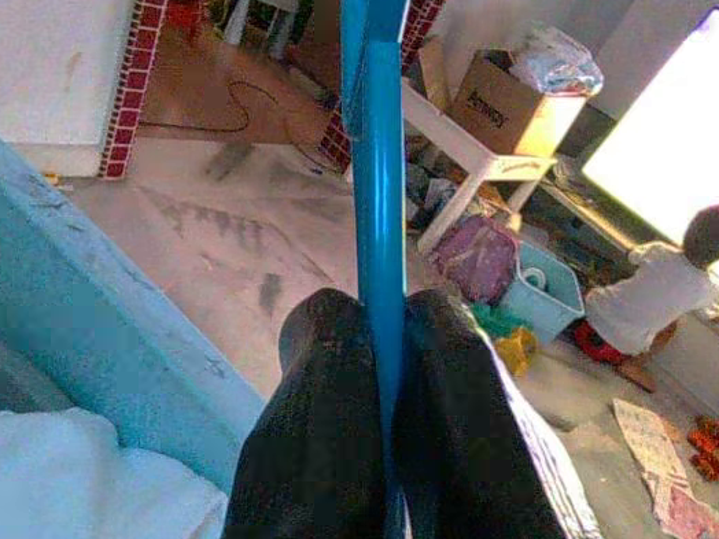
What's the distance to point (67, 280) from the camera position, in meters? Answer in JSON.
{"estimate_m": 0.276}
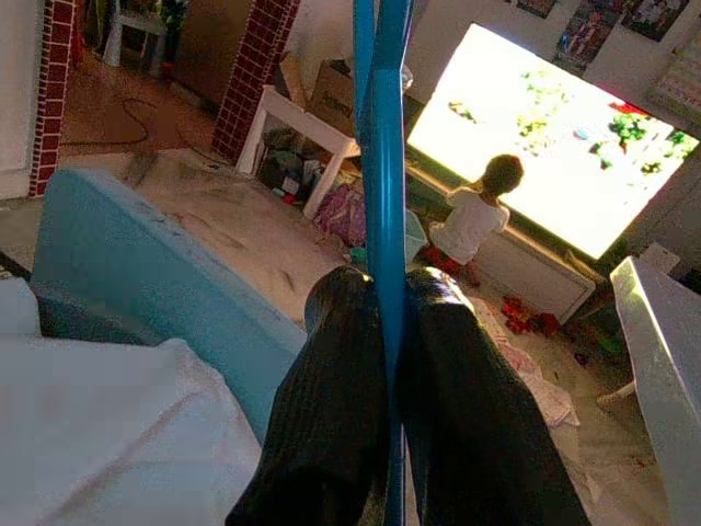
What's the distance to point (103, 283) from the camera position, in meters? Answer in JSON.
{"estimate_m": 0.365}
